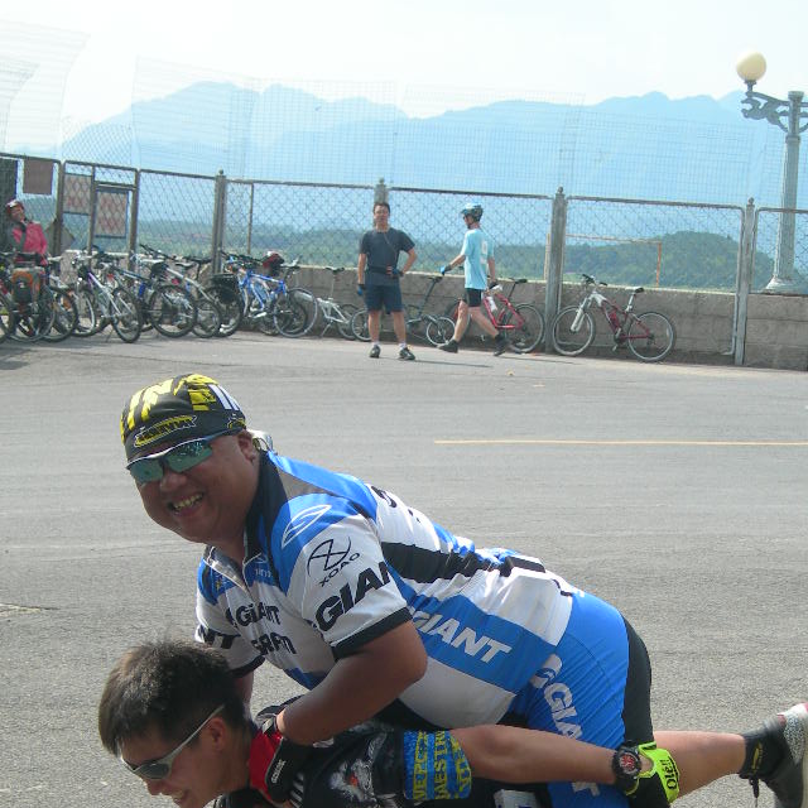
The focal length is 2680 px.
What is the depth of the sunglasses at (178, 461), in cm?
385.0
